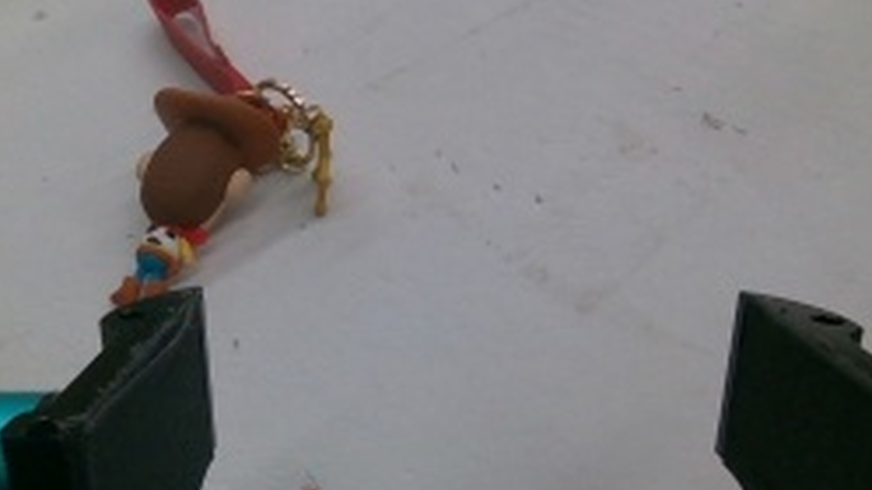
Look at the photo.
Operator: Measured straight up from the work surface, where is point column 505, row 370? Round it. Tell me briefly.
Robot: Its height is 0 cm.
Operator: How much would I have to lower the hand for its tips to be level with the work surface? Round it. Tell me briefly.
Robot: I'd estimate 7 cm.
